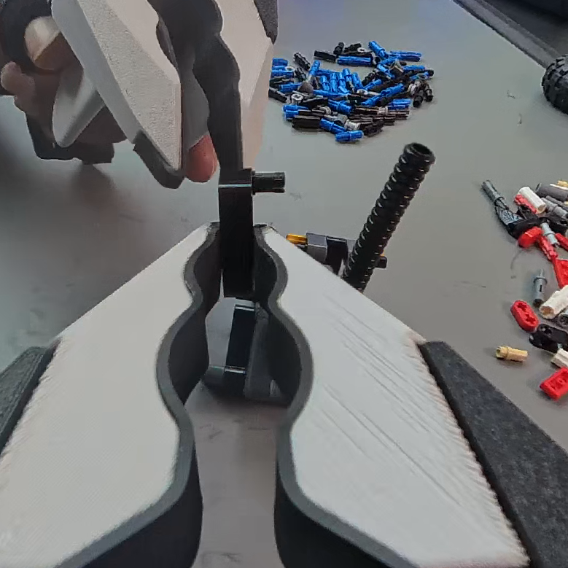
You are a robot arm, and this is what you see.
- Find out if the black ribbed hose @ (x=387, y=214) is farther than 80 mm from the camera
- yep
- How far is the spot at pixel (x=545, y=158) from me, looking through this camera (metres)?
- 0.383 m
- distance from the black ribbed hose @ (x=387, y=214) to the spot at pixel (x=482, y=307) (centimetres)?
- 15.2 cm
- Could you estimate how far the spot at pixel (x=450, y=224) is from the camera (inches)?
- 12.5 in
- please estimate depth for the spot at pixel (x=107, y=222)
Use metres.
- 0.274 m
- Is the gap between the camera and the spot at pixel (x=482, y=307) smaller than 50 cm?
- yep
